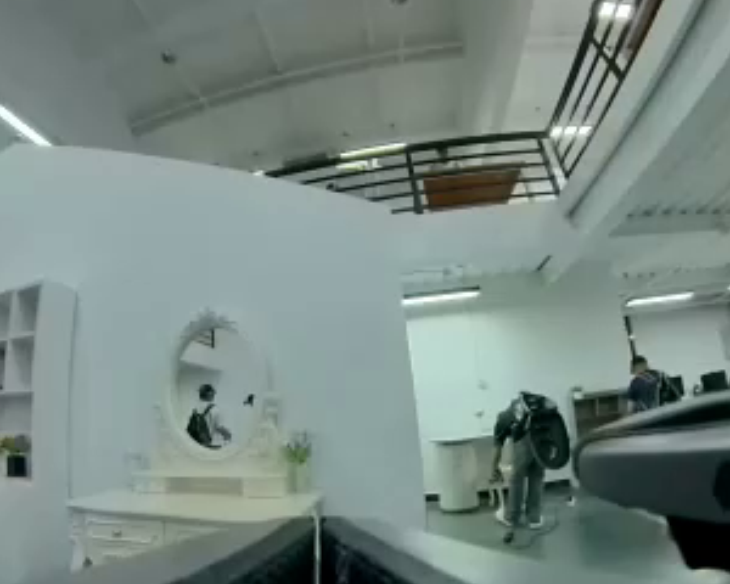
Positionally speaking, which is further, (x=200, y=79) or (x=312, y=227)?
(x=200, y=79)

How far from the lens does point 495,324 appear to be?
4517 millimetres

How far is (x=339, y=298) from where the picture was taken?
1680 mm

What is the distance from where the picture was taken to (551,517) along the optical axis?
2.77 metres

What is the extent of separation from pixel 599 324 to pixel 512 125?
10.434 feet

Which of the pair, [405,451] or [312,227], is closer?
[405,451]

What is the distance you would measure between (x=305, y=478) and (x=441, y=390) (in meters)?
3.24

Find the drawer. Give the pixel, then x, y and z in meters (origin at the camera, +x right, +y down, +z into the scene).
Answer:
[127,536], at (-0.840, 0.883, 0.975)

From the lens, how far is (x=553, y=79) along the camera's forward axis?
4672 mm

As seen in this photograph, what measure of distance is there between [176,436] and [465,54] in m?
6.19

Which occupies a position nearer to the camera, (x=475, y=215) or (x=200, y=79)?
(x=475, y=215)

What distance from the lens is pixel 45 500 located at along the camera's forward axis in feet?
4.17

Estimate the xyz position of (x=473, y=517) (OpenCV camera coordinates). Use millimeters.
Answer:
(1133, 2187, 3211)

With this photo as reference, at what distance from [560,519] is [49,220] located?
477.9 centimetres

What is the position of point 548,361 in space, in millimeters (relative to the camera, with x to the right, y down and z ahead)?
(2276, 811, 4309)

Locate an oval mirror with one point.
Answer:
(215,390)

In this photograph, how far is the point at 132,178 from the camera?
2105 mm

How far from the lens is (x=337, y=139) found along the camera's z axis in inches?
251.39

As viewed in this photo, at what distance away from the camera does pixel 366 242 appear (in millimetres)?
1775
